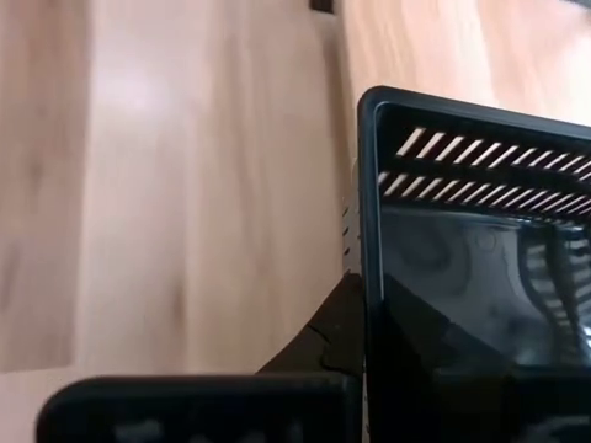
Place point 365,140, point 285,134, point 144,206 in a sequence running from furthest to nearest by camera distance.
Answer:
1. point 285,134
2. point 144,206
3. point 365,140

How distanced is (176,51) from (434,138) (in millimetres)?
137

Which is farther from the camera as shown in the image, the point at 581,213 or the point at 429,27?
the point at 429,27

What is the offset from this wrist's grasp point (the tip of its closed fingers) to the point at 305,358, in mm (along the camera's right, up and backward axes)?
(-18, -2, 46)

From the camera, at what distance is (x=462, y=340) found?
6.7cm

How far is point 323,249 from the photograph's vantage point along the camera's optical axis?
0.652 feet

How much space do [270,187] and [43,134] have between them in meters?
0.098

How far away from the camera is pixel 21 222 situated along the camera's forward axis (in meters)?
0.168

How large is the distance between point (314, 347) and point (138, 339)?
0.127m

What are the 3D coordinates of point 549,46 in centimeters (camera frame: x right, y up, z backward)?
(18.2, 12.6, -27.0)

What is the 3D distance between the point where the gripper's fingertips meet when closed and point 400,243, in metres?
0.069

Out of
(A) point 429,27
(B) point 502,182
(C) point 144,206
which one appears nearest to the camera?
(B) point 502,182

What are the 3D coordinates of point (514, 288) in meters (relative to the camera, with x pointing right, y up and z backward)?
(0.102, -0.031, -0.178)

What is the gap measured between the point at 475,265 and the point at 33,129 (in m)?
0.200

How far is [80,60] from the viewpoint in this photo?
188 mm

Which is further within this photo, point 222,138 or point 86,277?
point 222,138

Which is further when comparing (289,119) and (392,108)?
(289,119)

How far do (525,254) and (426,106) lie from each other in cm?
11.0

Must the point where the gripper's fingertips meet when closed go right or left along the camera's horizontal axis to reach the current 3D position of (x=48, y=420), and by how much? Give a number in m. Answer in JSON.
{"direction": "left", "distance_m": 0.042}

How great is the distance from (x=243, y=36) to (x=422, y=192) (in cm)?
12.7

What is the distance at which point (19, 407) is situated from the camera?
0.154 meters

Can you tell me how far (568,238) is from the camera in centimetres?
19.3

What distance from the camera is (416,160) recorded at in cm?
14.4

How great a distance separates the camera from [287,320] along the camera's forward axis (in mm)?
187

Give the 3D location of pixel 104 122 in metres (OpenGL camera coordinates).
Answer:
(-0.084, 0.044, -0.184)

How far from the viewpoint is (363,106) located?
0.112 m

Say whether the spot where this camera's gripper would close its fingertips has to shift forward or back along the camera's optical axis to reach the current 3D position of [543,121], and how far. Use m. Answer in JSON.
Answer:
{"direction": "forward", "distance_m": 0.019}
